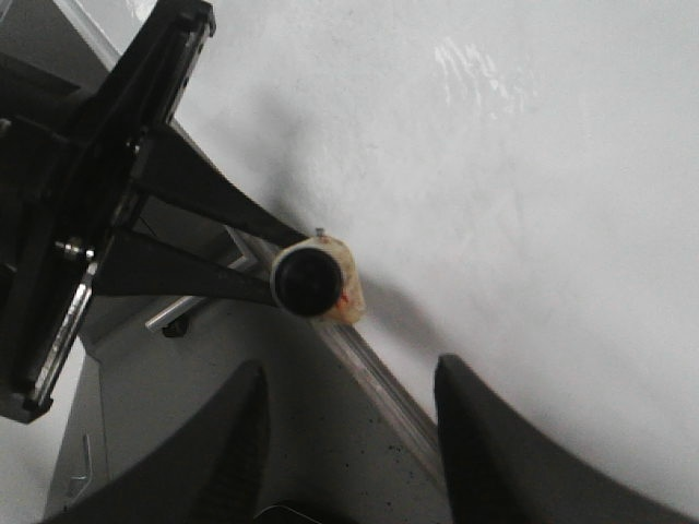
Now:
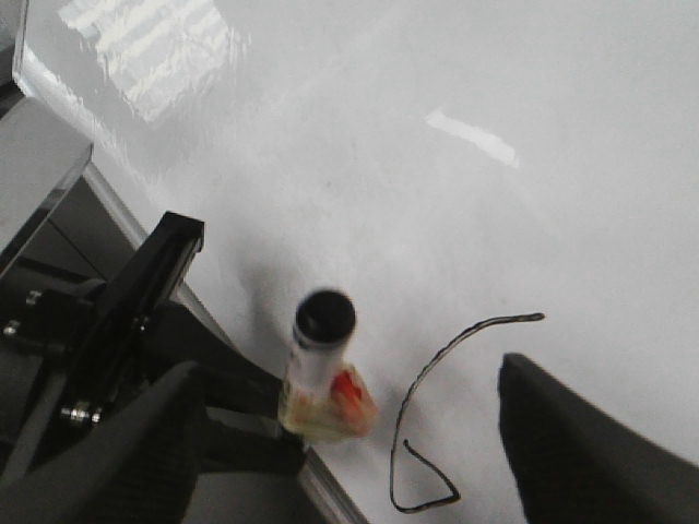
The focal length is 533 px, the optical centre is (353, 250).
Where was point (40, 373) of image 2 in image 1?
moved
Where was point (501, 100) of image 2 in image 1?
out of view
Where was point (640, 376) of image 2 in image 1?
[669, 179]
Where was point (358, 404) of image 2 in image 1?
moved
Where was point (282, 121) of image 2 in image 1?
out of view
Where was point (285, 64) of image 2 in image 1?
out of view
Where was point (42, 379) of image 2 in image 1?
moved
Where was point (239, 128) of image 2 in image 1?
out of view
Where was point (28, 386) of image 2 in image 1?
moved
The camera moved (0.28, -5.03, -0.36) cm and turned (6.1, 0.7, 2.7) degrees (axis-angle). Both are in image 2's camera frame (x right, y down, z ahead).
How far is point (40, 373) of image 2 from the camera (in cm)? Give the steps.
In image 1: it moved, so can't triangulate
Depth ≈ 17.1 cm
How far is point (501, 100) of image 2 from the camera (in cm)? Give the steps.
In image 1: out of view, so can't triangulate
Depth ≈ 20.9 cm
